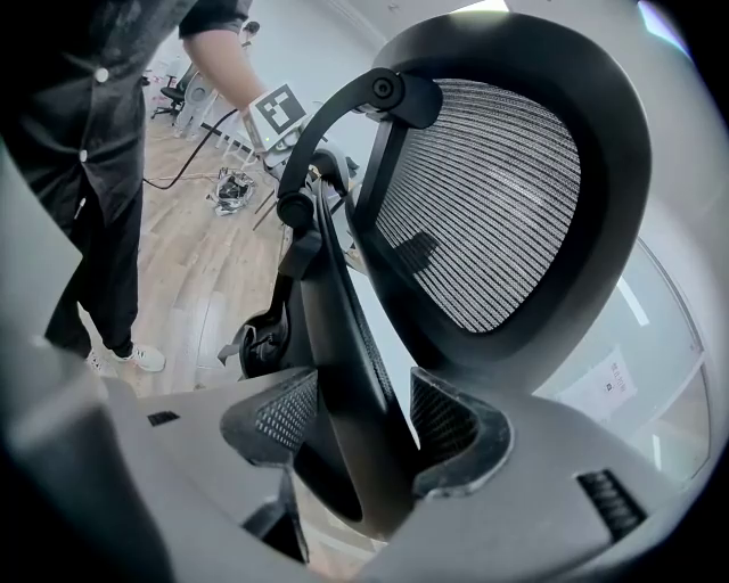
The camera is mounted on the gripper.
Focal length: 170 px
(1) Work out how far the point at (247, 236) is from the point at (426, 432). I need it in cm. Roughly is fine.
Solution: around 159 centimetres
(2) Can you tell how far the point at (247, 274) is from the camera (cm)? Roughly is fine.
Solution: around 104 centimetres
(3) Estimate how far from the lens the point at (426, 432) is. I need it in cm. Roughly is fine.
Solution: around 8 centimetres
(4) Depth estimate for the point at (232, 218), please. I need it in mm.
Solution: around 1169 millimetres
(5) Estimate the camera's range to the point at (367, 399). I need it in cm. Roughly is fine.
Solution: around 10 centimetres
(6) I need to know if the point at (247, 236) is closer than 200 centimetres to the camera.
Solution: yes
